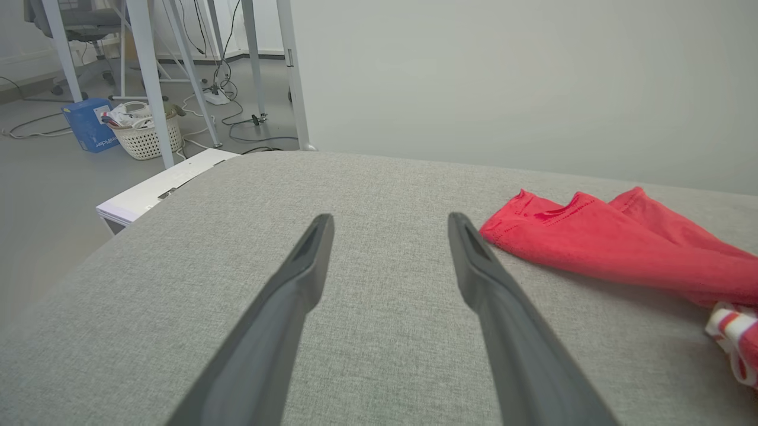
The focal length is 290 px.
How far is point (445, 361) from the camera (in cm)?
17.6
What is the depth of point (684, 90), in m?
0.463
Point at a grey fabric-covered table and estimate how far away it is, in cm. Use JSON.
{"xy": [379, 177], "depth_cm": 35.7}
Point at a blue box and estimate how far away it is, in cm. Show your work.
Position in the image: (89, 123)
Endpoints: (84, 100), (99, 152)
Size in pixels = √((99 − 84)² + (152 − 100)²) = 54 px
Actual size ≈ 22.1 cm
Distance = focal length × actual size / size in pixels = 290 × 22.1 / 54 = 118.7 cm
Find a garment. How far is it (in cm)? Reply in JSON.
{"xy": [616, 248], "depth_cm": 22.4}
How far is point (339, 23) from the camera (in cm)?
53.9
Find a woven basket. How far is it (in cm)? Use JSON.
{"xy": [144, 132], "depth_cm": 111.0}
